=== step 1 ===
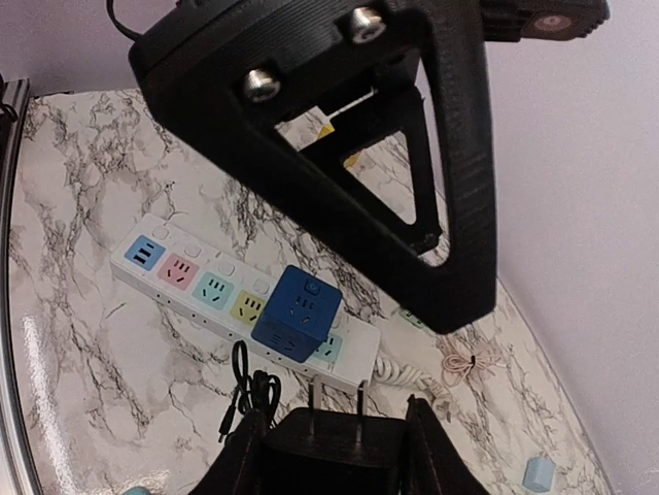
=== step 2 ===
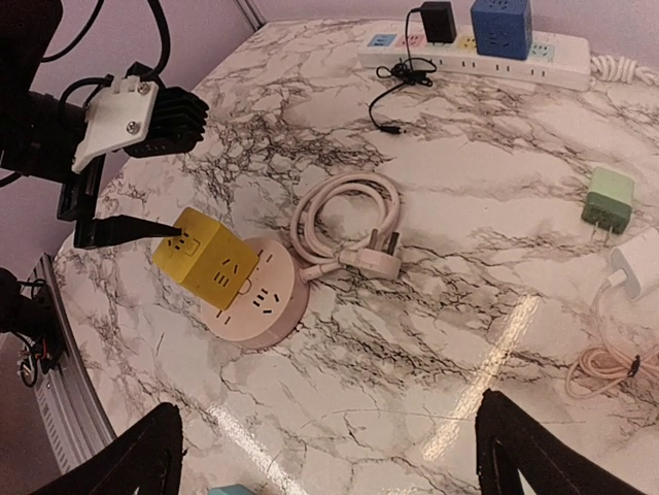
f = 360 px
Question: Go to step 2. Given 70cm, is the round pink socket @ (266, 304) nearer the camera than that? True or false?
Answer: true

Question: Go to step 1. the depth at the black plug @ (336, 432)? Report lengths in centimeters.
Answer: 8.1

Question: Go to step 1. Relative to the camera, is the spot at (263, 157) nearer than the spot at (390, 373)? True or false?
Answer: true

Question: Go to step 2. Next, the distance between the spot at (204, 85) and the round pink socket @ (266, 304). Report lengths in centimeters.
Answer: 54.7

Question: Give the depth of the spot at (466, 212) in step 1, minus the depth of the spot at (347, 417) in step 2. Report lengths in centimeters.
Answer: -18.4

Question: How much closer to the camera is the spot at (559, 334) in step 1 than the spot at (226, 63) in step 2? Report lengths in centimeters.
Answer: 14.1

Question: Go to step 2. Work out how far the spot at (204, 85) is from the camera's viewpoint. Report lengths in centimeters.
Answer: 64.3

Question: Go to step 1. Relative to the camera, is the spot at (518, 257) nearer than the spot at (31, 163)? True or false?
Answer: false

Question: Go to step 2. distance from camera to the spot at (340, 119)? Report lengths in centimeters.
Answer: 41.6

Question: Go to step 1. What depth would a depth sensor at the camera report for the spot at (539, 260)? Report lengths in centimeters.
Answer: 54.1

